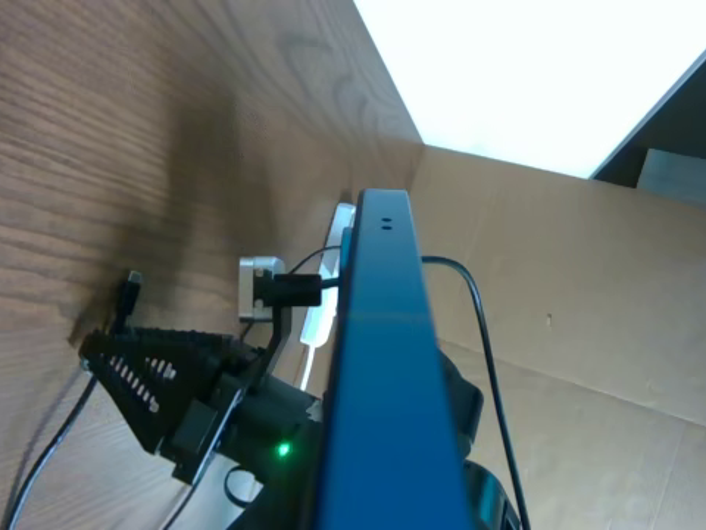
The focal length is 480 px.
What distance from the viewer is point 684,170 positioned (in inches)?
47.69

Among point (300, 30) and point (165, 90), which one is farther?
point (300, 30)

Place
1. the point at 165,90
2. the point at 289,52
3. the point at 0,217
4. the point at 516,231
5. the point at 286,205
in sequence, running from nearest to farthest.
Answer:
the point at 0,217 → the point at 165,90 → the point at 289,52 → the point at 286,205 → the point at 516,231

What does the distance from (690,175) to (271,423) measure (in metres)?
1.36

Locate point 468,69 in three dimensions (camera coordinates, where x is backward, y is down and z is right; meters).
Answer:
(-0.601, -0.248, 0.147)

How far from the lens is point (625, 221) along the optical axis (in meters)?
0.93

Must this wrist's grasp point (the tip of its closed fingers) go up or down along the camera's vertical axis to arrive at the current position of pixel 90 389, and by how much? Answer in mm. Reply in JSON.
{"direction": "down", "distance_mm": 48}

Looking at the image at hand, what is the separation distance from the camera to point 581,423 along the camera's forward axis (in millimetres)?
945

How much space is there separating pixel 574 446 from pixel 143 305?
911mm

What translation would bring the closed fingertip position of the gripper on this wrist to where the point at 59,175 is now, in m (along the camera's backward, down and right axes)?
(-0.161, -0.081, -0.157)

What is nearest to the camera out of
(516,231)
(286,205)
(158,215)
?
(158,215)

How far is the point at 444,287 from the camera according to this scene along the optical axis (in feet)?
3.40

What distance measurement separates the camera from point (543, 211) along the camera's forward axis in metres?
0.98

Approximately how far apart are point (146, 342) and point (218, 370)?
0.166 ft

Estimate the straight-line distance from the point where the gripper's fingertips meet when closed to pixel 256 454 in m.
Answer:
0.21

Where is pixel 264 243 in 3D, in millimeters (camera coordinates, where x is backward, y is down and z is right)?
(-497, -22, -92)

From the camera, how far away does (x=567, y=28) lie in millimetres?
450

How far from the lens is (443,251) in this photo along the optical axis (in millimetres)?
1043

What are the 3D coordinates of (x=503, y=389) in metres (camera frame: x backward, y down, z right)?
(-0.993, 0.261, 0.316)

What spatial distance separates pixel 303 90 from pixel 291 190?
0.10 metres

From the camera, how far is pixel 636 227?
3.035 feet

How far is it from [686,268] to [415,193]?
0.56 meters

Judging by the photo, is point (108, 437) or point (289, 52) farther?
point (289, 52)

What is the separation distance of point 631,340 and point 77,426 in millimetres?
950

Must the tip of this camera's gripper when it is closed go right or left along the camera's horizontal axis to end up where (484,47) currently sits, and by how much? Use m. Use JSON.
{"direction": "right", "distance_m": 0.145}

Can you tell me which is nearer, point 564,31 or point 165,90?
point 165,90

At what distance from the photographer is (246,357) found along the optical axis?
0.31 meters
